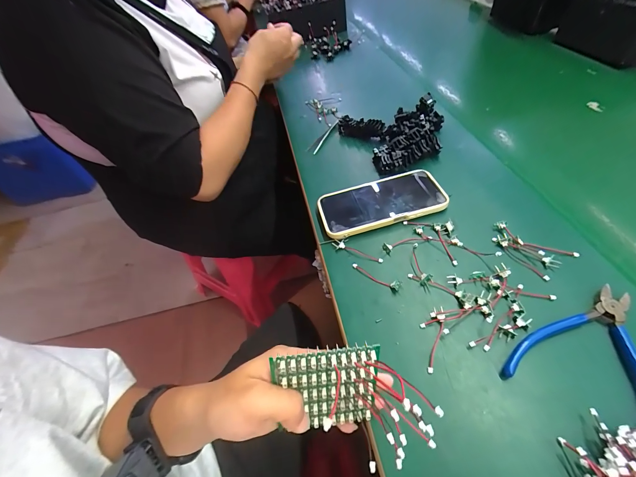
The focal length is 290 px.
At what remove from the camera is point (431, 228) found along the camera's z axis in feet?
1.24

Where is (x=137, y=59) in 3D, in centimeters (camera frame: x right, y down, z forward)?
(-25.4, -25.3, 40.6)

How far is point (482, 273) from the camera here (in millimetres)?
323

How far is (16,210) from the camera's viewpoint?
173.0cm

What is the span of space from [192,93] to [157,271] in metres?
1.06

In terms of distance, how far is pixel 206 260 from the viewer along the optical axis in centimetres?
108.8

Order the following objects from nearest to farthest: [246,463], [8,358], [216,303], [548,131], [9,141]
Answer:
1. [8,358]
2. [246,463]
3. [548,131]
4. [216,303]
5. [9,141]

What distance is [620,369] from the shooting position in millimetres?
258

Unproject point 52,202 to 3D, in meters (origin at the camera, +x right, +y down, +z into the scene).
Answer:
(-1.673, -0.228, 1.812)

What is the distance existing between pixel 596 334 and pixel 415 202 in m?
0.23

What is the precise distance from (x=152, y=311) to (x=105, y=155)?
1.01 metres

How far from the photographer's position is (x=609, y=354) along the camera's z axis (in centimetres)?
26.5

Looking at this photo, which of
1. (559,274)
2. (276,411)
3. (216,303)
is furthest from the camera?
(216,303)

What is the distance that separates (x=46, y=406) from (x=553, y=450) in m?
0.42

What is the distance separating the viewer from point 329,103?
644mm

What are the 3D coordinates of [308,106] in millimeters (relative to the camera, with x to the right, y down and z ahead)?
(-21, -289, 629)

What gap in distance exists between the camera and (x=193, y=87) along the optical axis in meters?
0.48

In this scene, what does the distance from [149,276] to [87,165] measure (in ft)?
2.90

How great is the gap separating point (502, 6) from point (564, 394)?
1085 millimetres

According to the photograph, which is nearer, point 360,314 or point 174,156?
point 360,314

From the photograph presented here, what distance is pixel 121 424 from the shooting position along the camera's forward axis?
0.30 meters

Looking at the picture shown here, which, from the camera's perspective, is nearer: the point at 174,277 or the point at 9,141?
the point at 174,277

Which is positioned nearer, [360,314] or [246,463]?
[360,314]
